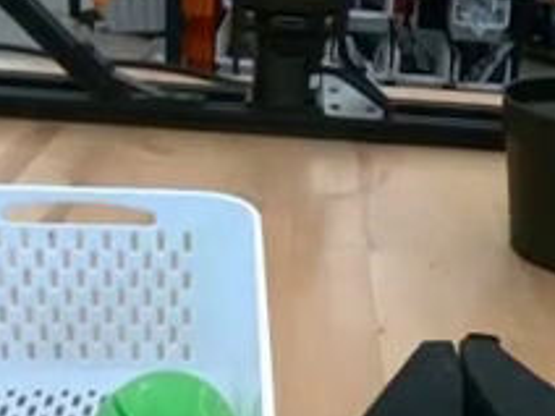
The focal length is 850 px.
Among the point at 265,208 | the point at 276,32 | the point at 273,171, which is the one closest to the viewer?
the point at 265,208

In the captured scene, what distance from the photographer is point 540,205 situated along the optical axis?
486 mm

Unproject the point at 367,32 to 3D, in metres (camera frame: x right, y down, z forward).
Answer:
(0.238, -0.453, 2.182)

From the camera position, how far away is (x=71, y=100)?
69.8cm

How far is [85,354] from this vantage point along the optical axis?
0.369m

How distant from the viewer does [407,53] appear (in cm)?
222.9

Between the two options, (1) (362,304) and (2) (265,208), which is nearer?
(1) (362,304)

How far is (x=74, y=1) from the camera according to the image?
334.4 centimetres

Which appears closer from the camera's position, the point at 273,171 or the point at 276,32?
the point at 273,171

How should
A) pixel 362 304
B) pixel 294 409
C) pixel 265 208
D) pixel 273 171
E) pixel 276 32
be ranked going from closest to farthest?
pixel 294 409
pixel 362 304
pixel 265 208
pixel 273 171
pixel 276 32

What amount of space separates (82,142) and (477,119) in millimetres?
328

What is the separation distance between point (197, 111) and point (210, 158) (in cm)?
7.0

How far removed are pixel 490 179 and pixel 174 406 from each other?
40.6 cm

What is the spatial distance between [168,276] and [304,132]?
0.354 m

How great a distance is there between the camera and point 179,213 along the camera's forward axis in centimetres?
35.5

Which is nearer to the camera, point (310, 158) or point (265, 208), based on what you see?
point (265, 208)

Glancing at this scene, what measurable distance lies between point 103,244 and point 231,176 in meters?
0.260

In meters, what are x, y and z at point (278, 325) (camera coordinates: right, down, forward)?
(0.002, 0.059, 0.426)

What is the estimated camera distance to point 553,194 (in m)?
0.475

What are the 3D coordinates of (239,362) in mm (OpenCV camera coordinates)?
(-14, 60, 333)

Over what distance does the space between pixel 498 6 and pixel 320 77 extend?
1509 millimetres

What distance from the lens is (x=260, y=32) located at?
685mm

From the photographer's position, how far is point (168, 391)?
295 millimetres
